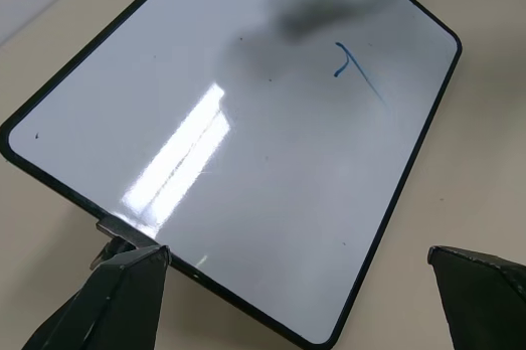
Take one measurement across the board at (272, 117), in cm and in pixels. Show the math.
True size: about 18.8 cm
Opposite edges: (118, 19), (397, 197)
Size in the image = sqrt((397 - 118)^2 + (197 - 19)^2) = 331 px
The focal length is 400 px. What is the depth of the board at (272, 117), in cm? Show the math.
Distance from the camera = focal length * true size / size in the image = 400 * 18.8 / 331 = 22.7 cm
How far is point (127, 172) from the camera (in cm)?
18.9
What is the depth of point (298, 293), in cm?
21.0
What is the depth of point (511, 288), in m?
0.072
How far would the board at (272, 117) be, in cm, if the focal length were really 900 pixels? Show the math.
Distance from the camera = focal length * true size / size in the image = 900 * 18.8 / 331 = 51.1 cm
